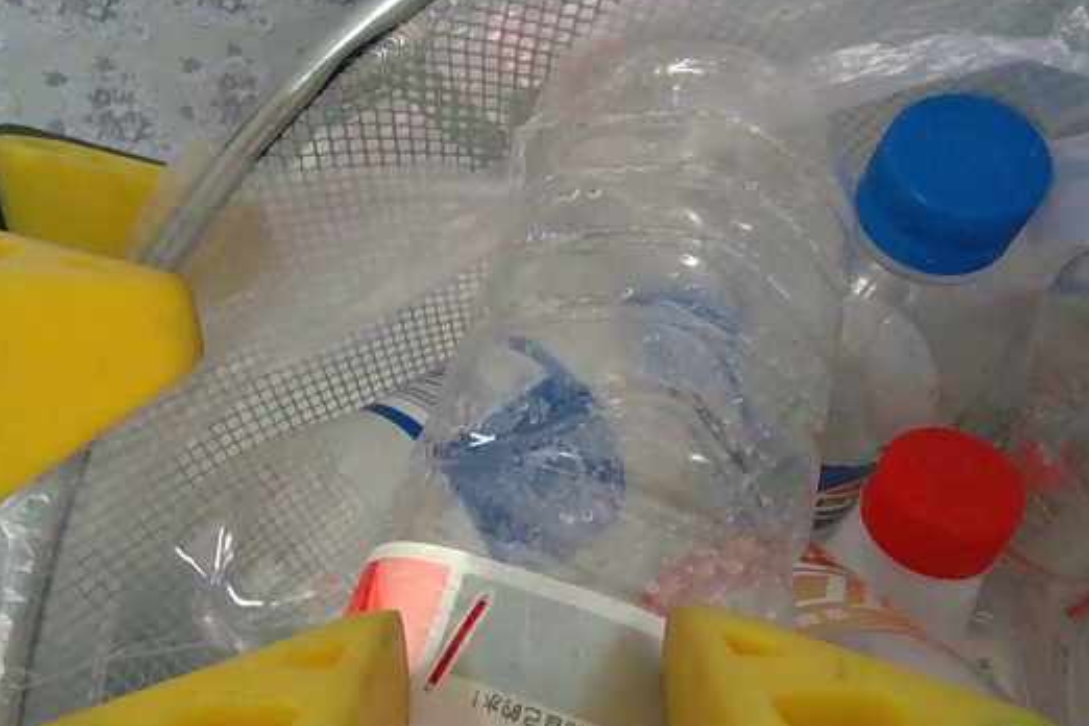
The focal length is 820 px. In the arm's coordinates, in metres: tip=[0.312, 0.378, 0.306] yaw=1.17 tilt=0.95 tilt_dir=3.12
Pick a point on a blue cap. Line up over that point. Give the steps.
Blue cap: at (958, 174)
Spot straight below the gripper: (537, 649)
Offset right in the image ~ 0.057 m
Offset up in the image ~ 0.080 m
Image right, in the arm's axes = (cos(yaw), sin(yaw)) = (cos(1.17), sin(1.17)) = (0.390, 0.921)
Image up, in the arm's axes = (-sin(yaw), cos(yaw)) = (-0.921, 0.390)
Move = offset right * image right + offset up * image up = 0.057 * (0.390, 0.921) + 0.080 * (-0.921, 0.390) = (-0.051, 0.084) m
Goal = tip + move = (0.312, 0.378) + (-0.051, 0.084) = (0.261, 0.462) m
Distance to move = sqrt((-0.051)**2 + 0.084**2) = 0.098 m
Lined up to begin with (within 0.02 m)? 0.098 >= 0.02, so no
